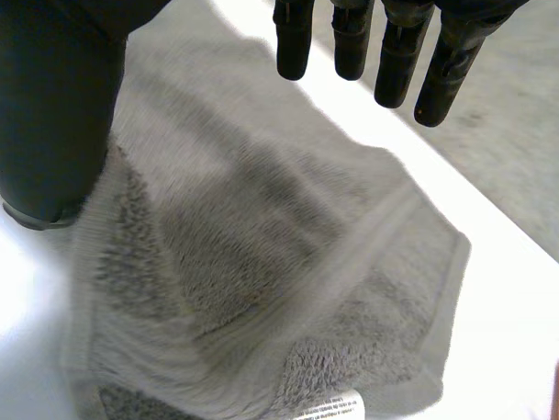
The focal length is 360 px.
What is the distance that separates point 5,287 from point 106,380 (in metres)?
0.054

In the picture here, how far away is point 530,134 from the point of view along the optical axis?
526 mm

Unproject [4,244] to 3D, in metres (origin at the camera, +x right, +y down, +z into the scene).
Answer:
(-0.113, 0.014, 0.147)

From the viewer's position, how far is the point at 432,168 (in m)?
0.522

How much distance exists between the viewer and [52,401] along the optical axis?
12.3 centimetres

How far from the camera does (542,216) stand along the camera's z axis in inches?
21.55

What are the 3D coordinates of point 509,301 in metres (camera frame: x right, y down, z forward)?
(0.230, 0.092, 0.358)

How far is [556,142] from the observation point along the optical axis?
0.512m

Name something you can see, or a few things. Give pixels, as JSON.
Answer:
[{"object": "white label", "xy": [310, 415]}, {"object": "towel", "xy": [265, 265]}]

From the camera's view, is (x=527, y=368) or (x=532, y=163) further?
(x=532, y=163)

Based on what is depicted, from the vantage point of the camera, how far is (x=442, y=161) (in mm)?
585

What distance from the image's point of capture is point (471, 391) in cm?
23.8

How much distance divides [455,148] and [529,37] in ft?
0.583

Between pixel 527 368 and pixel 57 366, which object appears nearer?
pixel 57 366

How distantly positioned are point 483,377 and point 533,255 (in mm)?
336

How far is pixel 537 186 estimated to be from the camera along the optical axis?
539 millimetres

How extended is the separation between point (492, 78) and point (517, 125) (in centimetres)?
7.9
